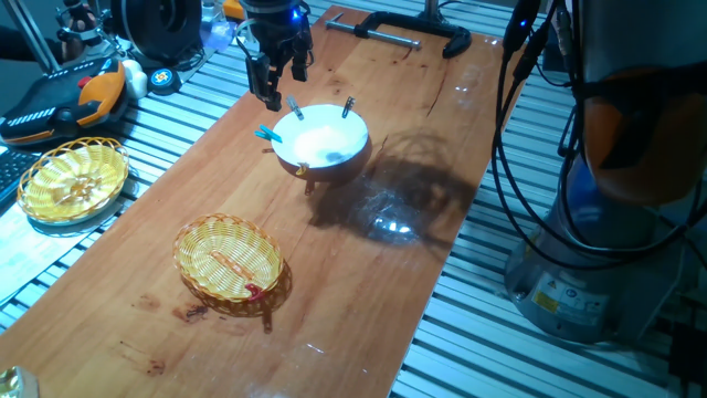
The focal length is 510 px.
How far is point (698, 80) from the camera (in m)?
0.434
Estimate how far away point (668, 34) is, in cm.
42.9
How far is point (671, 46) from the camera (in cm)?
43.1
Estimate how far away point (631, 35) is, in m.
0.444
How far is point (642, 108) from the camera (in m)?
0.456
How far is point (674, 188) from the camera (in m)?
0.470
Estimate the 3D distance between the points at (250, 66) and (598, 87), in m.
0.458
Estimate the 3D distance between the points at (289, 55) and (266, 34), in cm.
7.2
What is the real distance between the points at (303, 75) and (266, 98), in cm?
9.9
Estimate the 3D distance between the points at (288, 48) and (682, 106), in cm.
52.5
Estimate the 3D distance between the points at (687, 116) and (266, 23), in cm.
51.2
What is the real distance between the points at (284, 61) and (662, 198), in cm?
52.5
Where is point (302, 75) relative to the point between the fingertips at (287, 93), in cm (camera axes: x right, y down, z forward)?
2.2, -3.3, 1.8
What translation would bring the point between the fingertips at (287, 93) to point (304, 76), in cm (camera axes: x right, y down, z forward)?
2.5, -3.1, 1.7
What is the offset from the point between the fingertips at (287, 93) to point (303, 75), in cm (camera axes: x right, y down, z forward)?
2.4, -3.3, 1.7
